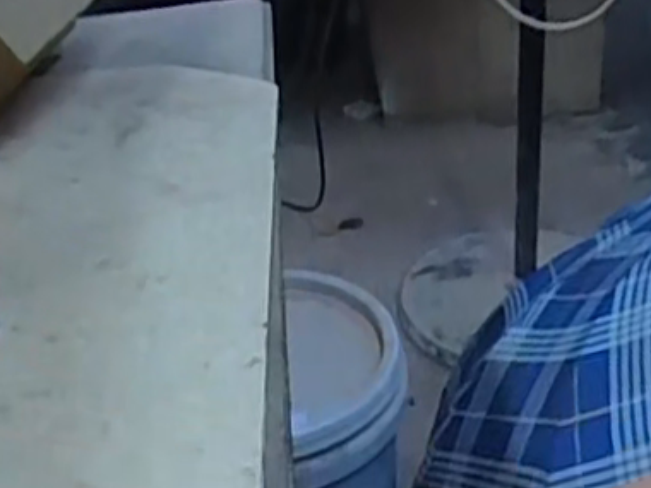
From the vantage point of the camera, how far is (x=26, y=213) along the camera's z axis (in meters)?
0.78

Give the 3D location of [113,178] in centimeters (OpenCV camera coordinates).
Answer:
(-16.3, -5.0, 79.0)

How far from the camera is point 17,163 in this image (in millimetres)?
817

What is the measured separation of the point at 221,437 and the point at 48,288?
192 mm

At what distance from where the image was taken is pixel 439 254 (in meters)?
1.85

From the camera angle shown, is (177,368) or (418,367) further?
(418,367)

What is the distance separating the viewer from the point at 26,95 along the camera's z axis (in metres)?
0.95

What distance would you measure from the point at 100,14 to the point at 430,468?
1.895 feet

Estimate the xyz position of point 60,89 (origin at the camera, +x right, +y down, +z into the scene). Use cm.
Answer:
(-25.1, -14.6, 96.9)

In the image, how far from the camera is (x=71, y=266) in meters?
0.70

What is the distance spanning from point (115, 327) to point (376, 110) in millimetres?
1823

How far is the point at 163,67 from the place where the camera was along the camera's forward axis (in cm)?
99.5

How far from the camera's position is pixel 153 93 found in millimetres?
936

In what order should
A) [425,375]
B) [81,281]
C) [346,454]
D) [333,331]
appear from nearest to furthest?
[81,281] → [346,454] → [333,331] → [425,375]

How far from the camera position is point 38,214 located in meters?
0.77

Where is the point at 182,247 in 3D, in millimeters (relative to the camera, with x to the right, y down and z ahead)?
(-98, 2, 706)

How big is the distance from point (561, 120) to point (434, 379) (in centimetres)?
86.0

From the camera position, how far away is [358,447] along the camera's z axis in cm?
104.7

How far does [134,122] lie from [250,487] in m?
0.43

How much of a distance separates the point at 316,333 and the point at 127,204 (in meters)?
0.41

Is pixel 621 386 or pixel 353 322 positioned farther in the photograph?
pixel 353 322

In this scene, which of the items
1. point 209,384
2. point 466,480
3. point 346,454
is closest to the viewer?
point 209,384

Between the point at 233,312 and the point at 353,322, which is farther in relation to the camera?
the point at 353,322
